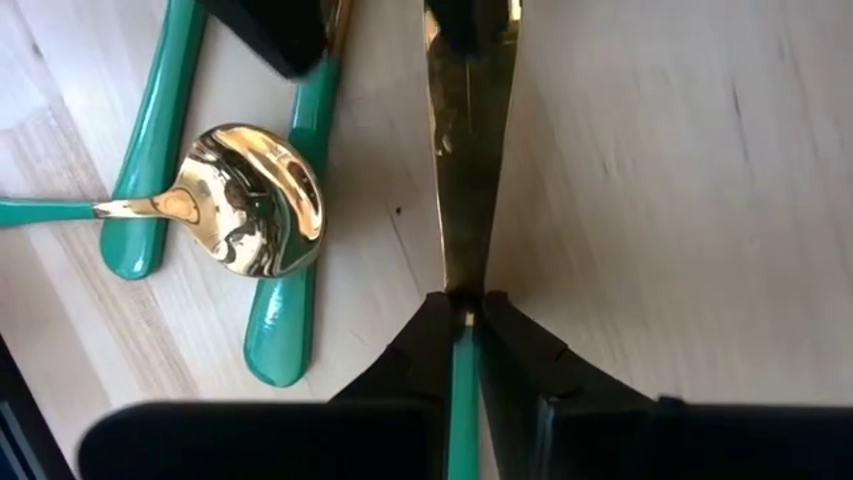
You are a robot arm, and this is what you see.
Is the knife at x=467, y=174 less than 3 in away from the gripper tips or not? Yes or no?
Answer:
Yes
